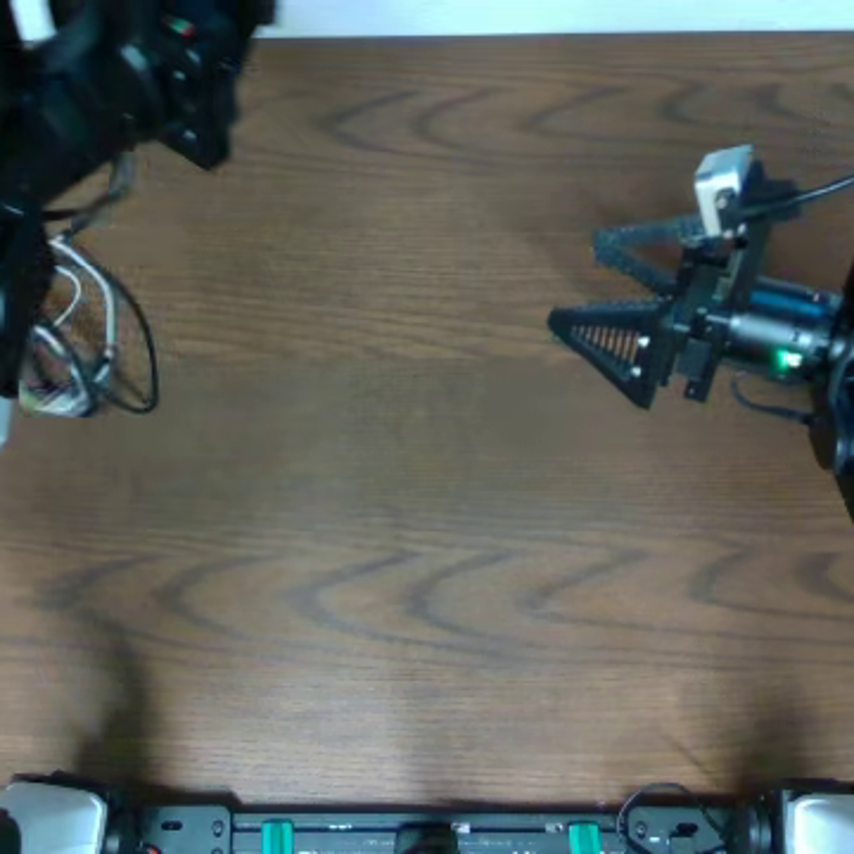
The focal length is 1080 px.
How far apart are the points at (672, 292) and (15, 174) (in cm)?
45.7
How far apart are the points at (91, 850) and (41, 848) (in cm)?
8.2
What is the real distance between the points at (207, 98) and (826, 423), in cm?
36.8
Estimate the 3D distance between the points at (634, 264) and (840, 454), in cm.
20.8
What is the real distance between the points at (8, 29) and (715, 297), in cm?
41.0
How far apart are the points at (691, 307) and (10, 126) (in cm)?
37.9
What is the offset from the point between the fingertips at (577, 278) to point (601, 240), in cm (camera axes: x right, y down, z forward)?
2.3, -3.0, 3.0
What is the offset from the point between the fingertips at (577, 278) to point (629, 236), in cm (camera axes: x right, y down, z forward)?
3.9, -3.1, 1.9
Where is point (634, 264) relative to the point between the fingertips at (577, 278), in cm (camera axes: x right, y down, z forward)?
4.5, -1.4, 3.0
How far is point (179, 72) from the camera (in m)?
0.468
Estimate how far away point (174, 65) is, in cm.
46.7
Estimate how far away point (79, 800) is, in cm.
66.7
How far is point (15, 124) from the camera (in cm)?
44.0
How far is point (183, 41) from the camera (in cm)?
45.7
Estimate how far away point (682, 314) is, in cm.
60.7
